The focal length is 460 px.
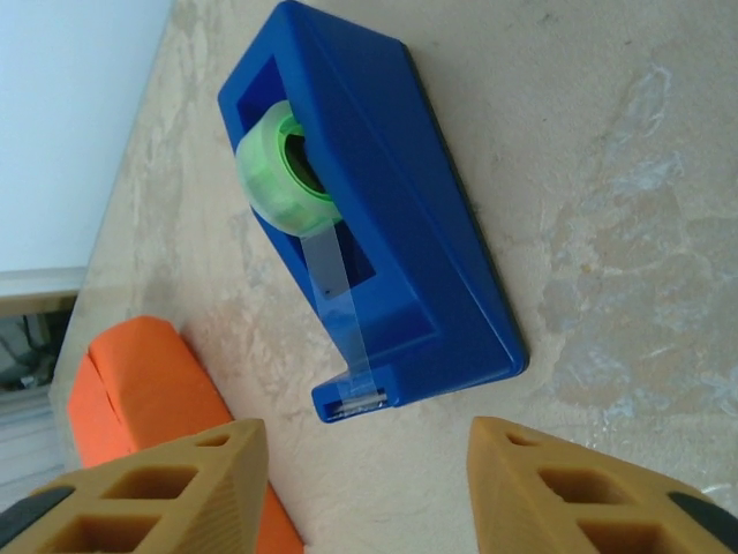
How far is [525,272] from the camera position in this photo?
6.87 inches

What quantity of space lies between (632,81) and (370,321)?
0.12 m

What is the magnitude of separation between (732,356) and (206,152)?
1.080 feet

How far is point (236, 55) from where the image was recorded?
0.30m

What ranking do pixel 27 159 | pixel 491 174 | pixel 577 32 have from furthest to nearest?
pixel 27 159, pixel 491 174, pixel 577 32

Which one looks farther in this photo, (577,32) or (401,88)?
(401,88)

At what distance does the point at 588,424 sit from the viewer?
16.2cm

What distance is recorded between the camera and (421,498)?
0.22m

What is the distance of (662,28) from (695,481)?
141 mm

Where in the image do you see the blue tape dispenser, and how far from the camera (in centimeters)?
(392, 173), 16.1 centimeters

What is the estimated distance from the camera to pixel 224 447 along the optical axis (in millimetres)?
78

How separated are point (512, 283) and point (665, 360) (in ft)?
0.19

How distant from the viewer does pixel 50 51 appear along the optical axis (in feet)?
1.32

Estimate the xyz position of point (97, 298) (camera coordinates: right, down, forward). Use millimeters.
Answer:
(-339, 30, 569)

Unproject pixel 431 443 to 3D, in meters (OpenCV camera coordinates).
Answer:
(0.031, 0.080, 0.213)

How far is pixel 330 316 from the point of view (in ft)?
0.53

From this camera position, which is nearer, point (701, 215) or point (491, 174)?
point (701, 215)

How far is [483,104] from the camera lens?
18.0 centimetres
